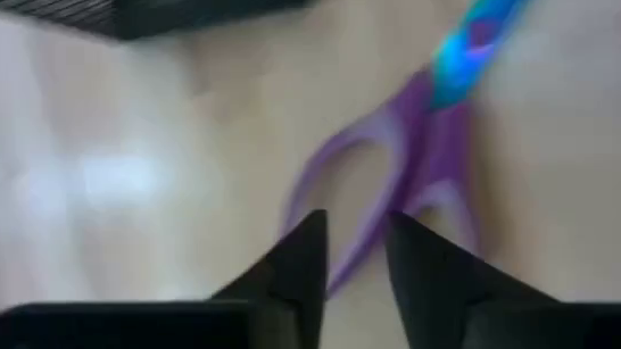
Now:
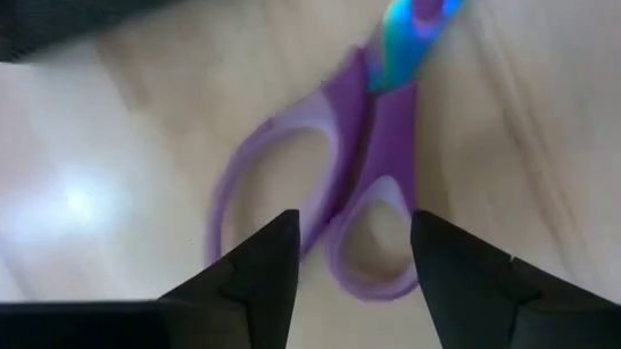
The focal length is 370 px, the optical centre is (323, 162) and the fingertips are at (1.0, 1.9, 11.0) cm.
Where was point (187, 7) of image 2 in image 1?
[250, 25]
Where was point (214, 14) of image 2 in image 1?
[273, 33]
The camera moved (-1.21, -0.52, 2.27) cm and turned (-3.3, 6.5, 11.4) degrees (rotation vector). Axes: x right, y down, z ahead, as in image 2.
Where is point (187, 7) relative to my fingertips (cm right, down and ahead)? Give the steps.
Match in image 1: (250, 25)
Lens distortion: small, but the parallax is too slight for a reliable depth
Depth by eye: about 13.2 cm
Right of the camera = (x - centre x) * depth / focal length = (187 - 323) * 13.2 / 370 = -4.9 cm
Down from the camera = (y - centre y) * depth / focal length = (7 - 162) * 13.2 / 370 = -5.5 cm
Offset = (right, down, depth) - fingertips = (-4.9, -5.5, 13.2) - (1.0, 1.9, 11.0) = (-5.9, -7.4, 2.2) cm
Between the fingers? no
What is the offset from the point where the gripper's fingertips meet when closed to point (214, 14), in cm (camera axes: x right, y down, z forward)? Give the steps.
Match in image 1: (273, 33)
Lens distortion: small
With the camera's turn undone = (273, 33) rotated by (3.3, -6.5, -11.4) degrees = (200, 22)
Shift in x = 200 - 214 = -14 px
Pixels from centre = 200 - 323 = -123 px
Depth = (focal length * move right - pixels from centre * move ahead) / shift = (370 * (-1.21) - (-123) * 2.27) / (-14) = (-447.7 - (-279.21)) / (-14) = -168.49 / (-14) = 12.0 cm
Right of the camera = (x - centre x) * depth / focal length = (214 - 323) * 12.0 / 370 = -3.5 cm
Down from the camera = (y - centre y) * depth / focal length = (14 - 162) * 12.0 / 370 = -4.8 cm
Offset = (right, down, depth) - fingertips = (-3.5, -4.8, 12.0) - (1.0, 1.9, 11.0) = (-4.5, -6.7, 1.0) cm
Between the fingers? no
